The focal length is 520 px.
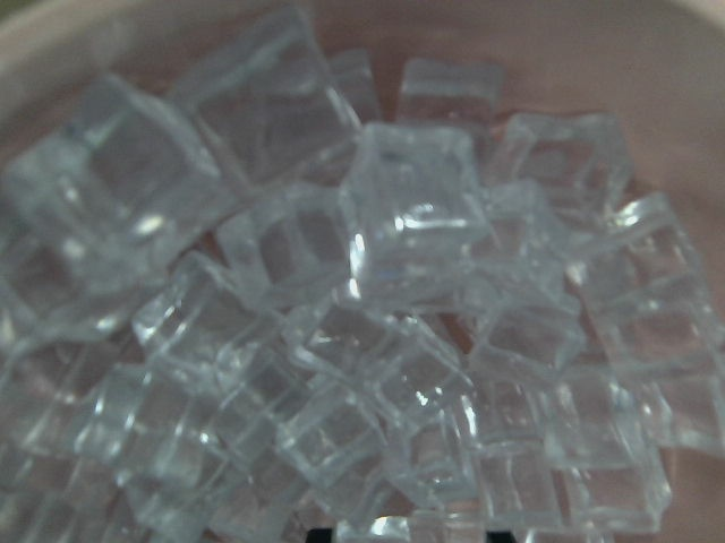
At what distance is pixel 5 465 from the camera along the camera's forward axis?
0.391 feet

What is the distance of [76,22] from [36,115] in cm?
2.2

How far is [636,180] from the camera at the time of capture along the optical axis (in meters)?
0.15

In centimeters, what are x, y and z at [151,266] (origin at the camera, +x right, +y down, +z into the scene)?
(-4.8, -0.1, 11.9)

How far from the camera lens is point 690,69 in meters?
0.12

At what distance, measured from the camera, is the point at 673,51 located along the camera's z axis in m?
0.12

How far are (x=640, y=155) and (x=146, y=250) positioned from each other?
129 millimetres

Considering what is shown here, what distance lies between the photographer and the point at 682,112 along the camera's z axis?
12.9 centimetres

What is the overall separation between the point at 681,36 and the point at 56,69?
12.8 centimetres

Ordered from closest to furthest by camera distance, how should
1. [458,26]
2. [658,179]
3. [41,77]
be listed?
1. [41,77]
2. [458,26]
3. [658,179]

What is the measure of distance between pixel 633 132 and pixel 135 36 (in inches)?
4.81

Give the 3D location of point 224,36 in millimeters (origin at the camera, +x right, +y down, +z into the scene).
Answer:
(-29, -48, 108)

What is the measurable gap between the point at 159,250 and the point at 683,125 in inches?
5.16

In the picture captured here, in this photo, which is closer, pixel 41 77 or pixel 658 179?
pixel 41 77

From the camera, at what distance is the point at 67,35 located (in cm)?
9.0

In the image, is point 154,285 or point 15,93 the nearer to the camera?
point 15,93

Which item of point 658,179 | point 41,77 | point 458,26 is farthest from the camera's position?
point 658,179

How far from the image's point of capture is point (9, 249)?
0.11m

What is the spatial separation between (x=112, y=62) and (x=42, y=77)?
0.49 inches

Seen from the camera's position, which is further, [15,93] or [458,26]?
[458,26]

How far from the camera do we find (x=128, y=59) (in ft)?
0.33

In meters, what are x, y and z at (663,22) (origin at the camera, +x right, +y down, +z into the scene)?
(0.065, -0.054, 0.113)

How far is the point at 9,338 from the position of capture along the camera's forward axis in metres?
0.11
